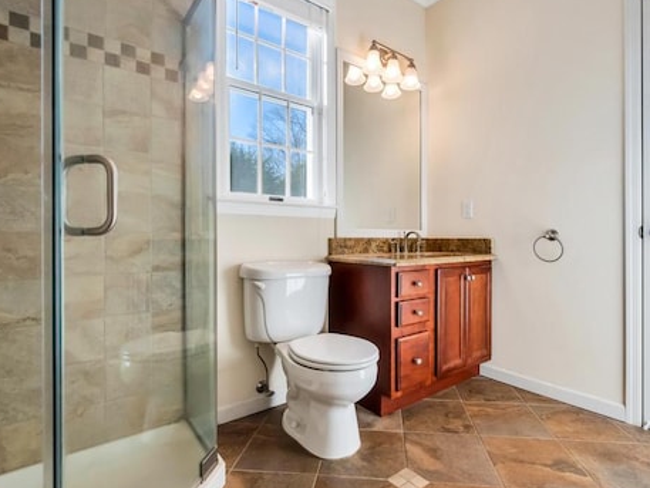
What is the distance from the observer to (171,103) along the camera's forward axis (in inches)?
63.7

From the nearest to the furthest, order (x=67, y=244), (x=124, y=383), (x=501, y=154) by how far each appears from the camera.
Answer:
(x=67, y=244) → (x=124, y=383) → (x=501, y=154)

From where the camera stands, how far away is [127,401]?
1.56 metres

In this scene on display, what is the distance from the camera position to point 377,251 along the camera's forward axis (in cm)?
241

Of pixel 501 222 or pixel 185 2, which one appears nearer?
pixel 185 2

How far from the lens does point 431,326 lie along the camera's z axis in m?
1.97

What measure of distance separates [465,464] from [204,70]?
197cm

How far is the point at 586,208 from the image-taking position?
6.09 ft

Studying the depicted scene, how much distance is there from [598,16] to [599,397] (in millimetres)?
1940

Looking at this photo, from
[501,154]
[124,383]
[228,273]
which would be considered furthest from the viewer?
[501,154]

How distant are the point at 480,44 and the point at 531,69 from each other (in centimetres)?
43

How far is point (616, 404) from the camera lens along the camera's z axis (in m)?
1.77

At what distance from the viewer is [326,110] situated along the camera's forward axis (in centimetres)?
220

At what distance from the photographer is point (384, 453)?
1554 mm

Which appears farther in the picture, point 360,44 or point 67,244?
point 360,44

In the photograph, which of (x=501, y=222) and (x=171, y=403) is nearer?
(x=171, y=403)

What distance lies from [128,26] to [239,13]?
1.96 feet

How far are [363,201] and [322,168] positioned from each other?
14.1 inches

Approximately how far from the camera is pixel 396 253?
93.6 inches

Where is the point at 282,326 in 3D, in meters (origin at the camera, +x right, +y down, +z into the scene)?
(-0.20, 0.39, 1.78)

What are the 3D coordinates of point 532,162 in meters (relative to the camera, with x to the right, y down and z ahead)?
(1.20, -0.47, 2.07)

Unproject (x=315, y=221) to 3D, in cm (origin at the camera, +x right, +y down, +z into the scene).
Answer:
(-5, -13, 214)

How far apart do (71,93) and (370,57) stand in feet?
5.31
